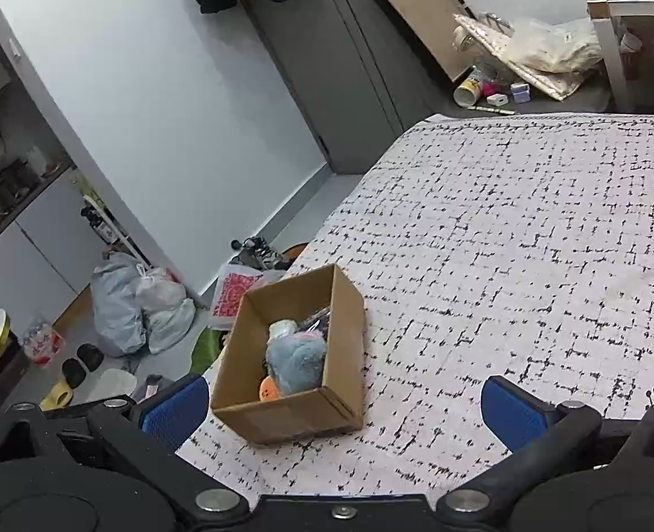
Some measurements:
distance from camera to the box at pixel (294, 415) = 0.436 metres
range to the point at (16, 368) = 2.197 metres
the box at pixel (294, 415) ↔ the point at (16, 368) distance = 2.723 metres
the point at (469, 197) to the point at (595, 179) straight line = 0.213 metres
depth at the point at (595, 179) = 0.548 metres
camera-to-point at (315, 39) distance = 1.538 metres
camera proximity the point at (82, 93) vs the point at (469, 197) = the point at (469, 197)
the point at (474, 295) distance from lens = 0.517 metres
